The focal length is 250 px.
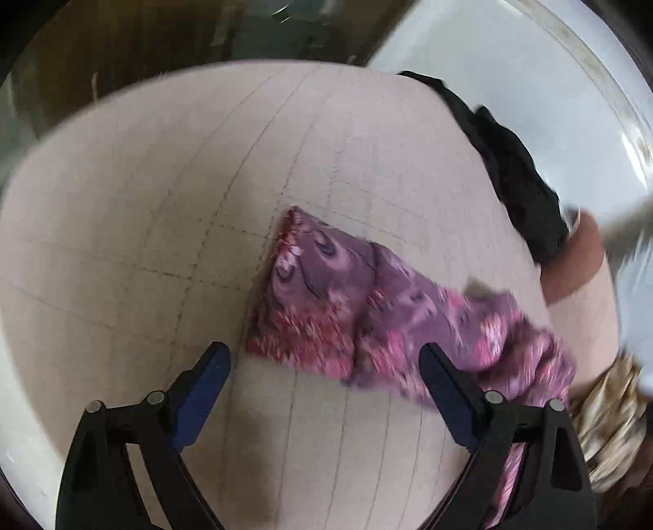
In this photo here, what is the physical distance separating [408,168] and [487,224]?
0.550 feet

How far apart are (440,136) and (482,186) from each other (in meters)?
0.119

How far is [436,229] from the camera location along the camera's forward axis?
0.293m

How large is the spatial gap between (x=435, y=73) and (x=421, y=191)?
65.8 cm

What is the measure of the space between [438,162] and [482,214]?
0.367 ft

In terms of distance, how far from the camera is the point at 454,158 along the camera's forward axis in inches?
14.35

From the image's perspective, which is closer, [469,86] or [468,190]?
[468,190]

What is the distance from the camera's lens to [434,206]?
1.001 feet

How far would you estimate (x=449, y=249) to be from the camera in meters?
0.292

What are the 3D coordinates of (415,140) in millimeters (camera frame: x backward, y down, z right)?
(-337, -211, 141)

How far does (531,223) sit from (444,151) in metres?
0.218

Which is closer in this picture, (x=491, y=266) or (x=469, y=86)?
(x=491, y=266)

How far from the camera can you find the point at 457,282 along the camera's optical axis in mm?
281

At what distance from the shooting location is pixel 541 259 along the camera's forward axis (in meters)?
0.374

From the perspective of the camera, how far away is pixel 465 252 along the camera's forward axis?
30.4 centimetres

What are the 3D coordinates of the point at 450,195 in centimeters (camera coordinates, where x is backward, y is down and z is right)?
(-32.6, -11.6, 18.5)

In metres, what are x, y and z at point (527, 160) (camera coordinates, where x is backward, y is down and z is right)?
(-0.344, -0.230, 0.408)

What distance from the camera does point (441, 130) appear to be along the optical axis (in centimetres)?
38.0

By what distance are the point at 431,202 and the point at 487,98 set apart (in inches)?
23.86

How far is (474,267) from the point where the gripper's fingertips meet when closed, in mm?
271

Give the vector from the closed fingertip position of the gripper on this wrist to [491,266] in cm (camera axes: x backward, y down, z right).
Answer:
(-19.1, -4.6, 25.2)

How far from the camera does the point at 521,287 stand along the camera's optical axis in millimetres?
351
